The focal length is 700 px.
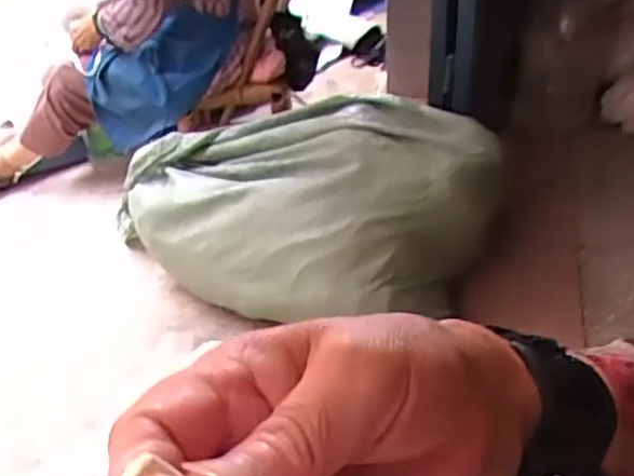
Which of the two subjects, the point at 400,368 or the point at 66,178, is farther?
the point at 66,178

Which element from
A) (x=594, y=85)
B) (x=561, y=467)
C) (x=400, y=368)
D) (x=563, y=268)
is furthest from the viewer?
(x=594, y=85)

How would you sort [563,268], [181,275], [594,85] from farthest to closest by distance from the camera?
[594,85], [563,268], [181,275]

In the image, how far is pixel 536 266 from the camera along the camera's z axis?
154.1cm

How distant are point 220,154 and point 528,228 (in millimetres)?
647

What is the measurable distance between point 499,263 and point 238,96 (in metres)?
0.76

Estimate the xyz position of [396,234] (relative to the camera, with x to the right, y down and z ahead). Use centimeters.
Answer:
(13.5, -0.5, 119.8)

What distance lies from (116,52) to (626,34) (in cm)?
146.6

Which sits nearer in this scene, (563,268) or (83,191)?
(563,268)

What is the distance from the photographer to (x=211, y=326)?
1.45 meters

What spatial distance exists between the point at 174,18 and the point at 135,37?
105 millimetres

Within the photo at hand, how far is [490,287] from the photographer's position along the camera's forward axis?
147.2cm

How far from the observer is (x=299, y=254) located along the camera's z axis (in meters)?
1.20

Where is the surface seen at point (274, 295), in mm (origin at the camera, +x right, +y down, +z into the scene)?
(-77, 104, 1277)

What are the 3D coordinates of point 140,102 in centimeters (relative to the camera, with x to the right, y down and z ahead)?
(-43.8, -33.8, 174.5)

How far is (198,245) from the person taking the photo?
133.1cm

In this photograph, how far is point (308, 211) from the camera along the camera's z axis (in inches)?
49.59

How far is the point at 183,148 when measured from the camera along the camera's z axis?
146.0 centimetres

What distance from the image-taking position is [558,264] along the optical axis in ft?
5.17

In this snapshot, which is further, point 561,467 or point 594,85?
point 594,85

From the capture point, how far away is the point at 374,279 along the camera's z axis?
1.24 meters

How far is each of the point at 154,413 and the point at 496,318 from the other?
1451mm

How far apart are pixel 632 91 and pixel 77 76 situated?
4.721 ft
